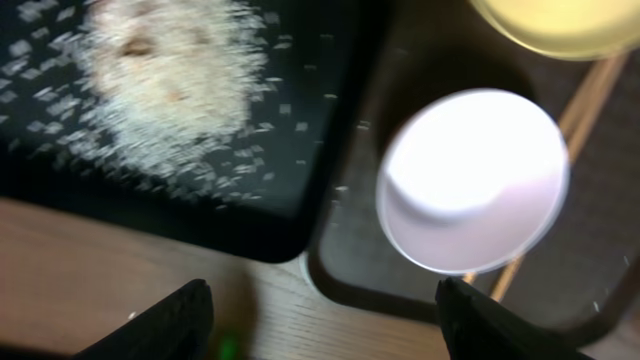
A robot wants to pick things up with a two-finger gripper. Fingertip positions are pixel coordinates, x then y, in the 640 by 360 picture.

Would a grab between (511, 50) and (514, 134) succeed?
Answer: No

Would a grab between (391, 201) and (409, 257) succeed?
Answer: No

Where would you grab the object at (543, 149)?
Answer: [[375, 251], [427, 208]]

